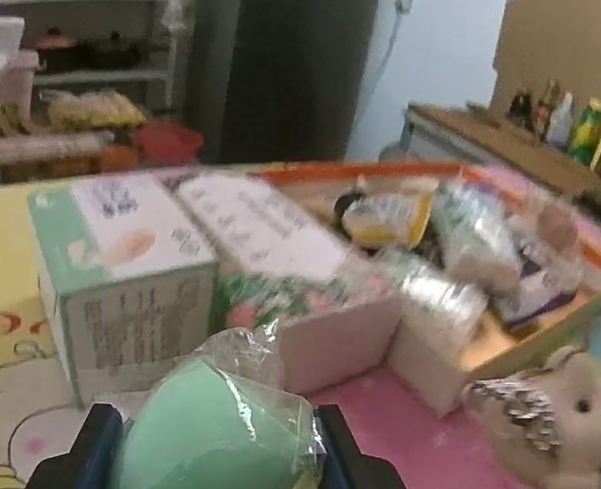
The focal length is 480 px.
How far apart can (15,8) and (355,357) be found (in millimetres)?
2098

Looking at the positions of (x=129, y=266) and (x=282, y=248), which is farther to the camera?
(x=282, y=248)

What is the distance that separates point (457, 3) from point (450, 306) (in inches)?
74.55

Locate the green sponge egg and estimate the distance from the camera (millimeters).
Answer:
[197,458], 88 millimeters

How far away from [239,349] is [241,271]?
87mm

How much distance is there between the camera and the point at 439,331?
255mm

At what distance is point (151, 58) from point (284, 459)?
6.832 ft

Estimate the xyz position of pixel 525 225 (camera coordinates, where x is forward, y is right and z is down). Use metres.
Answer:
(0.398, 0.202, -0.020)

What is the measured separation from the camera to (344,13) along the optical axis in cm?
199.4

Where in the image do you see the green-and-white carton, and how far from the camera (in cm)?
[119,264], 17.3 cm

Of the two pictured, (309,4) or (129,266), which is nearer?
(129,266)

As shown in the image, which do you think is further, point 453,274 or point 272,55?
point 272,55

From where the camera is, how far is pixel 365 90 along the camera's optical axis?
228.3cm

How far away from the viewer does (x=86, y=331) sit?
0.166m

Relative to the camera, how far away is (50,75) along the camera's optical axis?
5.401 feet

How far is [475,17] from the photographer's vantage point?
1687 mm

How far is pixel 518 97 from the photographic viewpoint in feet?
5.109

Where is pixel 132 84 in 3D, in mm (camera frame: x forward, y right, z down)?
(1940, -710, -716)

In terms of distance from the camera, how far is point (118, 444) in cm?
9.5
